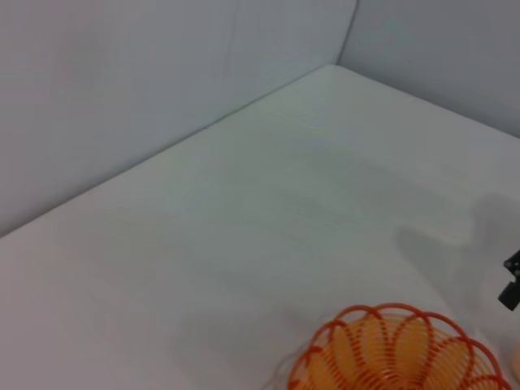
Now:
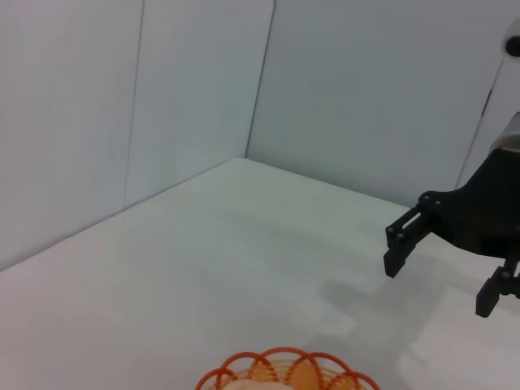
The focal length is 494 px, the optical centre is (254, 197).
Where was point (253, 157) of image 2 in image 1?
[348, 65]
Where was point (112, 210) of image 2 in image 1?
[206, 121]
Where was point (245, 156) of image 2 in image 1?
[339, 63]
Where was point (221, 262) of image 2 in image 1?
[316, 188]
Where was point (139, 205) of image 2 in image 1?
[231, 115]
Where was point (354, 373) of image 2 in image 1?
[470, 340]
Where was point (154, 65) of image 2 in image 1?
out of view
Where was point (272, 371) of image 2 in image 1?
[382, 325]
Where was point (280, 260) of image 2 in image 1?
[378, 190]
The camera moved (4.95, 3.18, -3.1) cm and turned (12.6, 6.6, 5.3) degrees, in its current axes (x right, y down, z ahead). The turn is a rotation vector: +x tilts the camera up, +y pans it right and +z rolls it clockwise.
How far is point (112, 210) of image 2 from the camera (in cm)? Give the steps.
Match in image 1: (206, 121)
Lens distortion: small
Corrected for the turn = (206, 121) rotated by (-12.6, -6.6, -5.3) degrees = (146, 237)
Disparity in x = 146 - 112 = 34 px
Pixels from centre = 146 - 254 = -108 px
Depth = (focal length · move right - pixels from centre · move ahead) / disparity = (494 · 4.95 - (-108) · (-3.1)) / 34 = (2445.3 - 334.8) / 34 = 2110.5 / 34 = 62.1 cm
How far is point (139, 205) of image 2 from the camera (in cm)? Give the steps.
Match in image 1: (231, 115)
Lens distortion: small
Corrected for the turn = (231, 115) rotated by (-12.6, -6.6, -5.3) degrees = (171, 229)
Disparity in x = 171 - 139 = 32 px
Pixels from centre = 171 - 254 = -83 px
Depth = (focal length · move right - pixels from centre · move ahead) / disparity = (494 · 4.95 - (-83) · (-3.1)) / 32 = (2445.3 - 257.3) / 32 = 2188 / 32 = 68.4 cm
